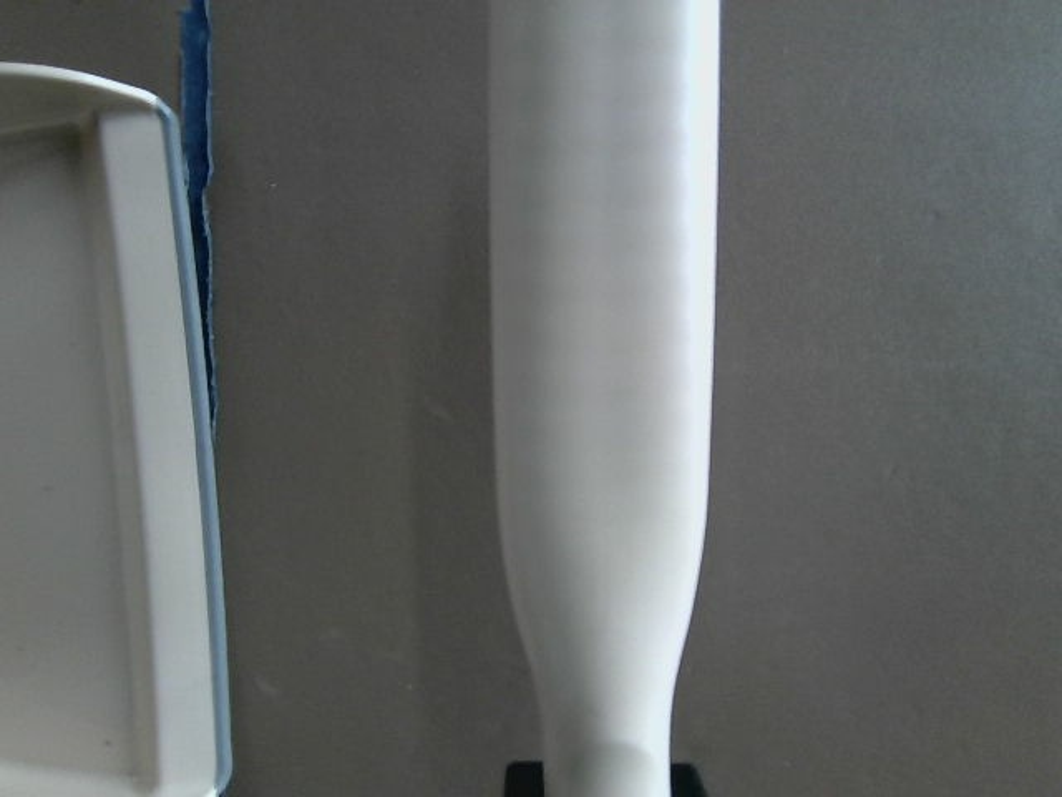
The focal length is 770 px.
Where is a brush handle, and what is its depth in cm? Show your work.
Pixel: (603, 83)
Edge pixels: (495, 398), (709, 398)
Apparent span = 709 - 495 = 214 px
Physical span ≈ 3.3 cm
Distance from the camera = focal length × physical span / apparent span = 770 × 3.3 / 214 = 11.9 cm
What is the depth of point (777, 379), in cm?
24.8
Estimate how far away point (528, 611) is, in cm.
11.6
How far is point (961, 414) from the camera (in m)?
0.247
